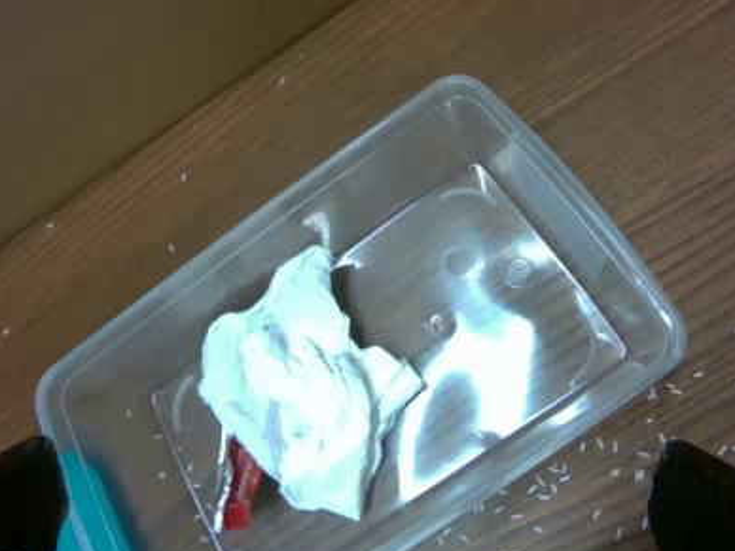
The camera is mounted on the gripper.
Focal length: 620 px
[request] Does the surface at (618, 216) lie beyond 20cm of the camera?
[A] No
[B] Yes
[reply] [B]
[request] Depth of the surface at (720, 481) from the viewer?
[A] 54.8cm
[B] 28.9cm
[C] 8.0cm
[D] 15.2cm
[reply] [C]
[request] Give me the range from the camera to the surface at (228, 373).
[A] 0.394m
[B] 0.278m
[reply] [A]
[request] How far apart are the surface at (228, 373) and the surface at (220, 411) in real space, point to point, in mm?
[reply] 24mm.
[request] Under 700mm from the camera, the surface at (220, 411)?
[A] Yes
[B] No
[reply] [A]
